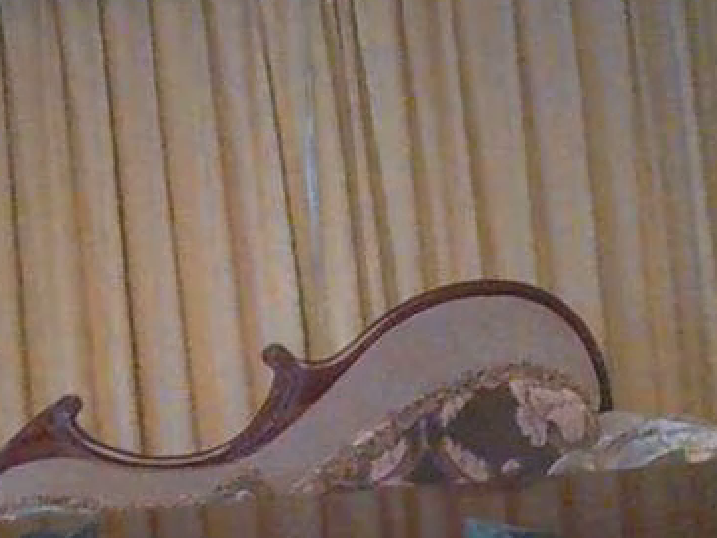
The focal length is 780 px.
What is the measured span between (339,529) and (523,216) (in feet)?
6.78

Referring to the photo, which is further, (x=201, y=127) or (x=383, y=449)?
(x=201, y=127)

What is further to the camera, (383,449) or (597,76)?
(597,76)

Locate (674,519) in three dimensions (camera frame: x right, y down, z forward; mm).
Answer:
(244, 196, 621)

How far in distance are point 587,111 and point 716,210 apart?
0.51 metres

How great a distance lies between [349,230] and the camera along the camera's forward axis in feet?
8.30

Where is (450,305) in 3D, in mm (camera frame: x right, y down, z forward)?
(225, 96, 1998)

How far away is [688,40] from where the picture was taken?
8.819 ft

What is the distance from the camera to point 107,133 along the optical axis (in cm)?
252.3

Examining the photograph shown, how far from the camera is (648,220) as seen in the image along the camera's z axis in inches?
103.47

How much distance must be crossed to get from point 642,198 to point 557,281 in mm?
375

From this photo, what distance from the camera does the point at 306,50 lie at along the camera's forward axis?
2598mm

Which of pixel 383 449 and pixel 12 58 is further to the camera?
pixel 12 58

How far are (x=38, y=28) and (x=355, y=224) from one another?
1247 mm

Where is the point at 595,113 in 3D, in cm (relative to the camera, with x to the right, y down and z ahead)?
(73.7, -48.4, 265.1)

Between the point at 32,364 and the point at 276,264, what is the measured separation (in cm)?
87.6

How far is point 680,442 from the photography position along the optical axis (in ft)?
4.87

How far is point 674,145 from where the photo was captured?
2.65 meters

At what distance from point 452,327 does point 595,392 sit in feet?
1.24

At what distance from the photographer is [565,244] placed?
260.0 cm

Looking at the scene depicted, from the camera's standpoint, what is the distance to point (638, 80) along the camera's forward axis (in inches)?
105.20
